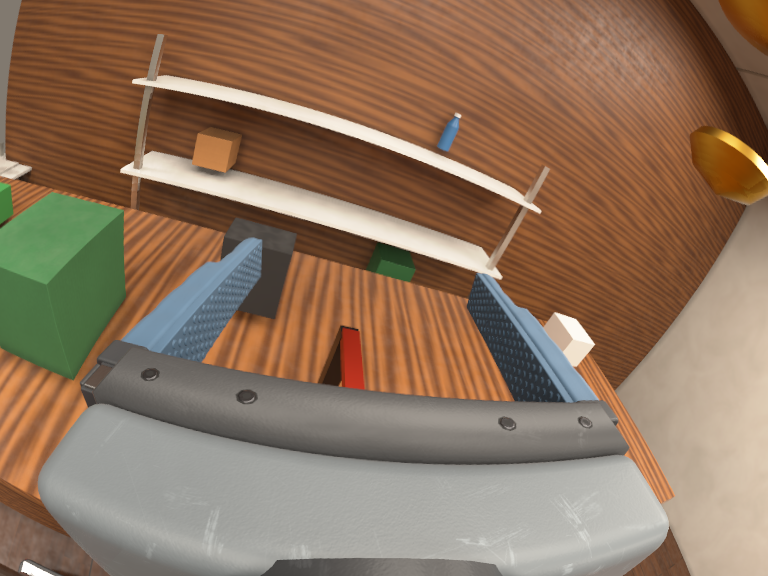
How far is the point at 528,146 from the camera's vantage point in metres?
1.559

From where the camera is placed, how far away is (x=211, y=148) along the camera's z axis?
1.254m

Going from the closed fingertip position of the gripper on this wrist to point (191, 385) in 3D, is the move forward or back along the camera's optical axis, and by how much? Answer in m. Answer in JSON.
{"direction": "back", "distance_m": 0.141}

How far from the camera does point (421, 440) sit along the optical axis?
67 millimetres

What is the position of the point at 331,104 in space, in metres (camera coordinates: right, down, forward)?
(-0.226, -0.789, 1.367)

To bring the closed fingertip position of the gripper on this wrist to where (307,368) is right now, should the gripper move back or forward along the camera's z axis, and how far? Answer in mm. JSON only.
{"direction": "forward", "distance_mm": 723}

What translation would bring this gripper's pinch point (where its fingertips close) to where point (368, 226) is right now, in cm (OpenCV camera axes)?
(-5.7, -25.4, 128.1)

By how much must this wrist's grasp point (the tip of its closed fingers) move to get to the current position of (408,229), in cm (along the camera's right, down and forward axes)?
(12.5, -26.7, 143.6)

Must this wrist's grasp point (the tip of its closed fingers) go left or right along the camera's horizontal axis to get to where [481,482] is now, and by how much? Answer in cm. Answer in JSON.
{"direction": "right", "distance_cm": 2.8}

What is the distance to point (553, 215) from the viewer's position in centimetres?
179.8

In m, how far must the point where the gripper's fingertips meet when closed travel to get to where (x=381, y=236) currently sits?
1.262

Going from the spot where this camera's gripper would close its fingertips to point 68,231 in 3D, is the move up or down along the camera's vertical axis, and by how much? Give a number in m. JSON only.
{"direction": "up", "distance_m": 0.116}

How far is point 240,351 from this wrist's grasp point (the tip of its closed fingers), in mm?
790

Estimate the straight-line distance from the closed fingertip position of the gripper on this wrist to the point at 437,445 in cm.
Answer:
14.9

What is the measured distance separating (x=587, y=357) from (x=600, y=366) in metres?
1.405

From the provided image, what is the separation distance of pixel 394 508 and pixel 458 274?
76.86 inches

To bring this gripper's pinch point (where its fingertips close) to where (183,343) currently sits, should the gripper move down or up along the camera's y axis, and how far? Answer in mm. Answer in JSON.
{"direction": "down", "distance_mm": 27}

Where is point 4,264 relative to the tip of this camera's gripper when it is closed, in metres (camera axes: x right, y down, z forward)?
(-0.726, -0.037, 0.188)

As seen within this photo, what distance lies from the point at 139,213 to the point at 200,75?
2.135 ft

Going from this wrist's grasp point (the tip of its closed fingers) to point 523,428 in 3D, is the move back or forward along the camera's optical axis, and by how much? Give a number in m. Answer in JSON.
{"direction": "back", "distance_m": 0.135}
